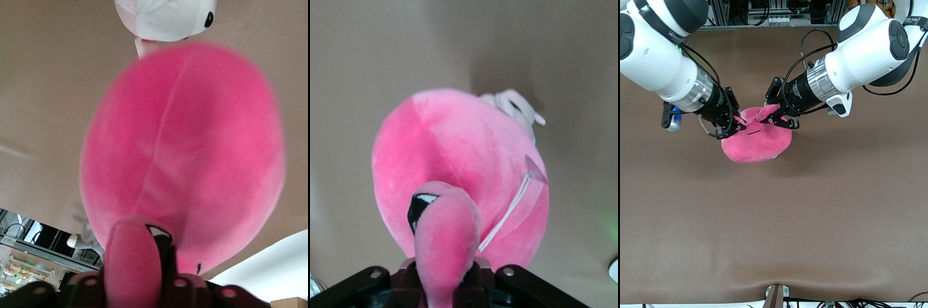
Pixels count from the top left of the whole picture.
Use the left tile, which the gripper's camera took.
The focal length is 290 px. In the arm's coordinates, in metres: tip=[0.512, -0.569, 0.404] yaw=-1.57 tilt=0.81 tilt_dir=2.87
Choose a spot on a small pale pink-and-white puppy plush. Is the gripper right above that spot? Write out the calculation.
Small pale pink-and-white puppy plush: at (165, 7)
Where the gripper would land: (224, 6)
Gap right in the image ≈ -0.049 m
Gap up in the image ≈ 0.051 m
Image right, in the arm's axes = (cos(yaw), sin(yaw)) = (cos(-1.57), sin(-1.57)) = (0.001, -1.000)
Image up, in the arm's axes = (-sin(yaw), cos(yaw)) = (1.000, 0.001)
Move = gap right × image right + gap up × image up = -0.049 × (0.001, -1.000) + 0.051 × (1.000, 0.001) = (0.051, 0.049) m
Goal = tip + move = (0.512, -0.569) + (0.051, 0.049) = (0.563, -0.520) m
Distance to move = √(0.051² + 0.049²) = 0.071 m
Lined up (within 0.02 m)? 0.071 ≥ 0.02, so no
